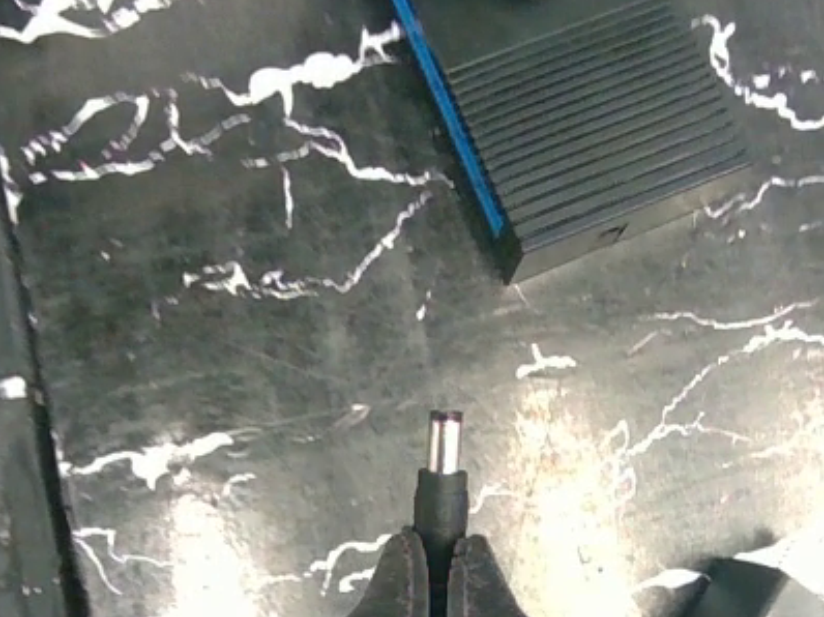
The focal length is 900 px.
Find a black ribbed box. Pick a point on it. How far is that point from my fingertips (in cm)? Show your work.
Where the fingertips would meet: at (405, 544), depth: about 14.9 cm
Black ribbed box: at (595, 102), depth: about 22.4 cm
Forward = object depth - fingertip depth = 22.4 - 14.9 = 7.5 cm
Right of the fingertips: about 4.3 cm
Down from the fingertips: about -10.1 cm
Distance = sqrt(forward^2 + right^2 + down^2) = sqrt(7.5^2 + 4.3^2 + (-10.1)^2) = 13.3 cm
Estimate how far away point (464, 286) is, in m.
0.247
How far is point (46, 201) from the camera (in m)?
0.240
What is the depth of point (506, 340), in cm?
24.7
